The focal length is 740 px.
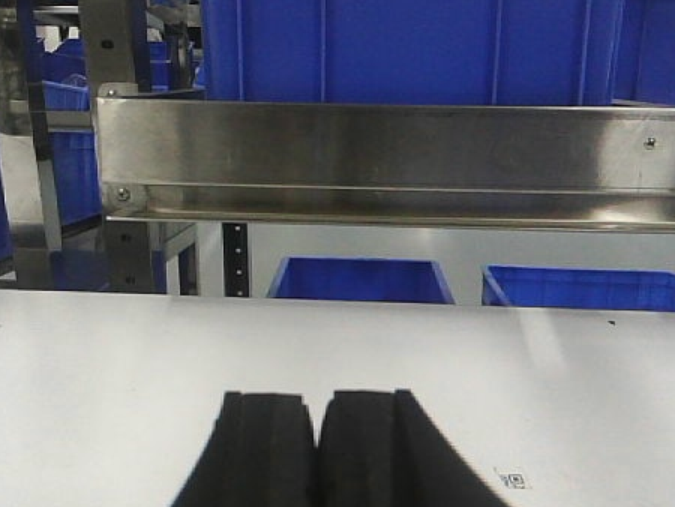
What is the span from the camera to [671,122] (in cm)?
57.6

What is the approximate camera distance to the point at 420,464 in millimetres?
93

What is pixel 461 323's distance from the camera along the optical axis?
2.030ft

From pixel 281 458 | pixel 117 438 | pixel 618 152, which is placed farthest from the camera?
pixel 618 152

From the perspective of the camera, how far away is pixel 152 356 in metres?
0.564

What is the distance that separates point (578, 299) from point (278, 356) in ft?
4.084

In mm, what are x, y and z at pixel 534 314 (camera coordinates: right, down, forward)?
(166, 52, 635)

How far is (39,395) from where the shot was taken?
513 mm

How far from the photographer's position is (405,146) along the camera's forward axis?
1.933 ft

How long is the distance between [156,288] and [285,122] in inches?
11.91

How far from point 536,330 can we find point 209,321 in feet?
0.879

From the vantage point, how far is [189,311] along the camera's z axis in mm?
631

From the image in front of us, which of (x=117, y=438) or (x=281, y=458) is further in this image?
(x=117, y=438)

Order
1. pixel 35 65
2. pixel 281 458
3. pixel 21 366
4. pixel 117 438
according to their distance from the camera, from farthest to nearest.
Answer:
pixel 35 65, pixel 21 366, pixel 117 438, pixel 281 458

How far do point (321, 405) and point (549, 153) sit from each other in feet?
0.871

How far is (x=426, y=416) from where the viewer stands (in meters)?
0.109

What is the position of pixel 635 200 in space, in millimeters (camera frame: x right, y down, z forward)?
(237, -43, 602)

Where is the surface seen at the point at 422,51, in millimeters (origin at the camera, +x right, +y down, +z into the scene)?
(66, -159, 587)

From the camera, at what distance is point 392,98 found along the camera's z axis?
1.956 ft

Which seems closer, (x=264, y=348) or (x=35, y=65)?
(x=264, y=348)

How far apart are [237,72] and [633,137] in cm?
31.3

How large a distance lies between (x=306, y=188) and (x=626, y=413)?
0.288 meters
